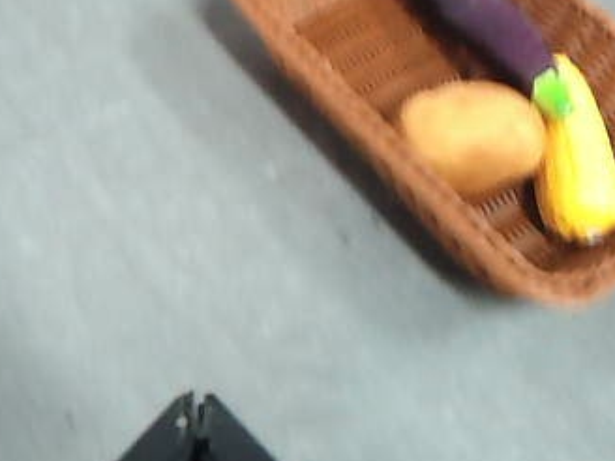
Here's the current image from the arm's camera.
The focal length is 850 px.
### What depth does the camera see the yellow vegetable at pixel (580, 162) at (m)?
0.488 metres

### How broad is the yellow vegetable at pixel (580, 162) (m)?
0.038 metres

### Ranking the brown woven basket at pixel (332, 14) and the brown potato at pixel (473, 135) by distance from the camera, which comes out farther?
the brown woven basket

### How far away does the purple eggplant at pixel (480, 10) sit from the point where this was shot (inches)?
21.5 inches

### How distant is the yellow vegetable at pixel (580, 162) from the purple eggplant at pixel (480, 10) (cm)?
12.4 centimetres

